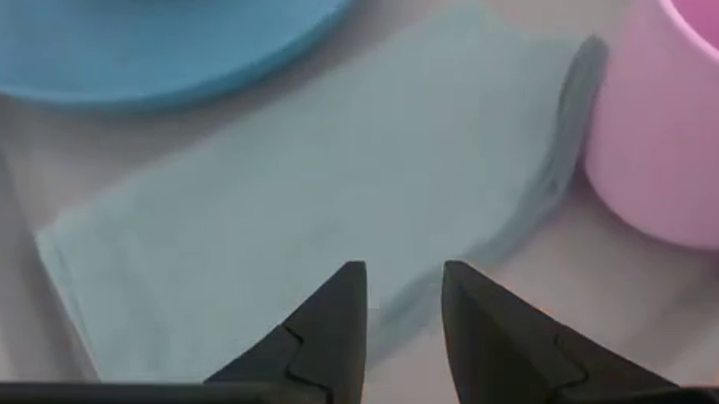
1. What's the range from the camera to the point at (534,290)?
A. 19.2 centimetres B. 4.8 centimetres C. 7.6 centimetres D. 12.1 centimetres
A
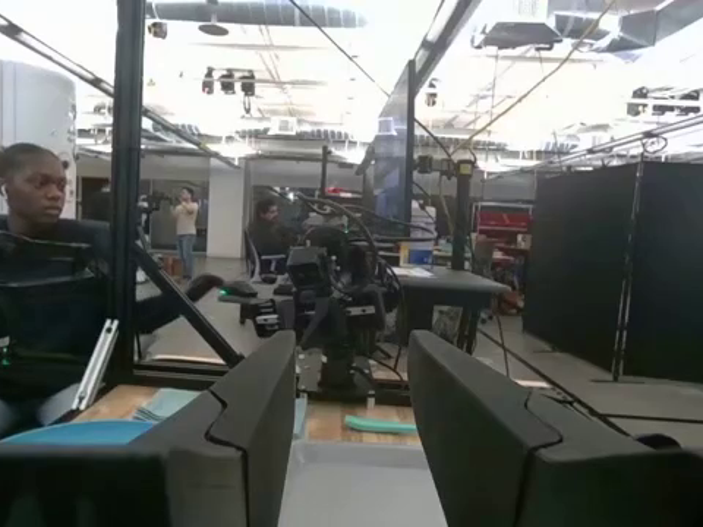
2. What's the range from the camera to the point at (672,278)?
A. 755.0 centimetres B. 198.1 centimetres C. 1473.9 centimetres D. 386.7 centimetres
D
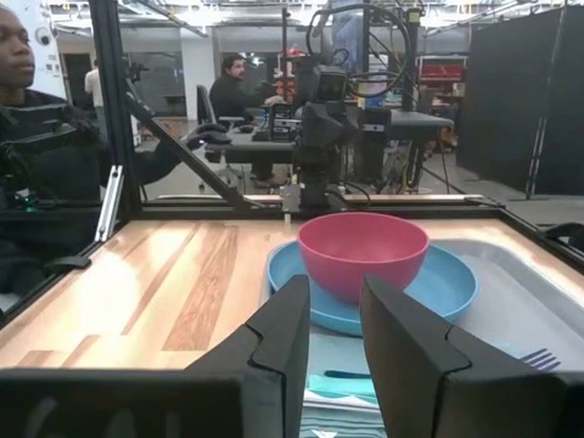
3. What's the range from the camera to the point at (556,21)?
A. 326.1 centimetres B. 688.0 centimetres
A
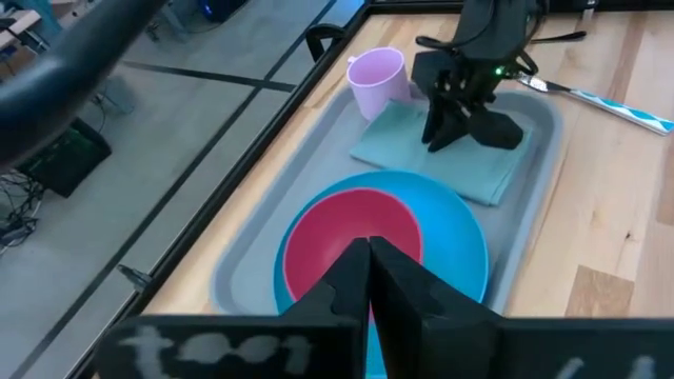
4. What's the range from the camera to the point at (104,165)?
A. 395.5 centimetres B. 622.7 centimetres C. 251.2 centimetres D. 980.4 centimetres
C
